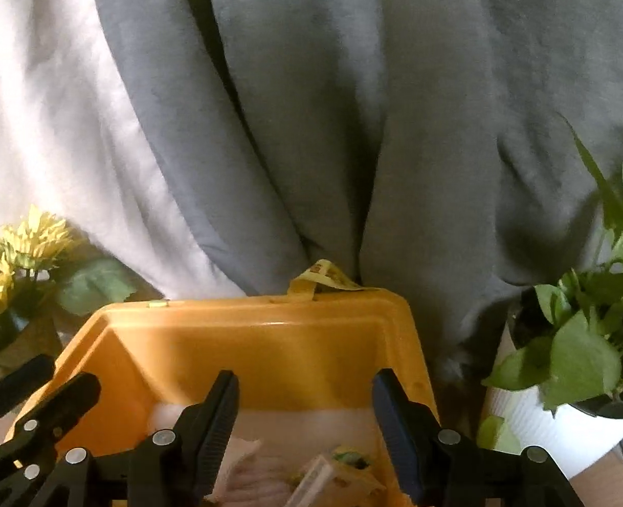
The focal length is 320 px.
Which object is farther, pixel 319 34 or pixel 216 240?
pixel 216 240

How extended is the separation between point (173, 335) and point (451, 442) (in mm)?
255

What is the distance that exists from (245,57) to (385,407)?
0.764 ft

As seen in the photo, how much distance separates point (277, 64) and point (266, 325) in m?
0.203

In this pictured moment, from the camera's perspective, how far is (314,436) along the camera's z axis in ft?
0.878

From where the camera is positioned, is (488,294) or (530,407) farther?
(488,294)

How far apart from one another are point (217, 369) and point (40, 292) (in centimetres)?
22.0

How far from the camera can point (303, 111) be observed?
0.223 metres

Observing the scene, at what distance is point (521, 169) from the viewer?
9.48 inches

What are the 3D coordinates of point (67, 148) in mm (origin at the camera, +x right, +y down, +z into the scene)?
(-242, -116, 236)

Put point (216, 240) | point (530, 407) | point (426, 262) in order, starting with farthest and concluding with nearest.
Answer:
point (216, 240), point (426, 262), point (530, 407)

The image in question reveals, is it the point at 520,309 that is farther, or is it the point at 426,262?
the point at 426,262

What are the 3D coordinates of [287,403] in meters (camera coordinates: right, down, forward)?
(-0.024, 0.150, 0.290)

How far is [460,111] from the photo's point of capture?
0.164 m

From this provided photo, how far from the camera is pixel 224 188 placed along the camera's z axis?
0.246 m

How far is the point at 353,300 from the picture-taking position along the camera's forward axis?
23.9cm

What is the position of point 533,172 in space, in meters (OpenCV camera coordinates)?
(0.201, -0.080, 0.229)

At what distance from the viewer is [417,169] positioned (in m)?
0.190

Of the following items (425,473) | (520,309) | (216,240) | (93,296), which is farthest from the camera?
(216,240)

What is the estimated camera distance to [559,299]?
162 millimetres

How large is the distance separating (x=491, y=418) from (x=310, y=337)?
15.2 centimetres

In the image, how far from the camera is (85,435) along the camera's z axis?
0.620 ft

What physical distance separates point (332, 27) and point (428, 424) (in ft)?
0.867
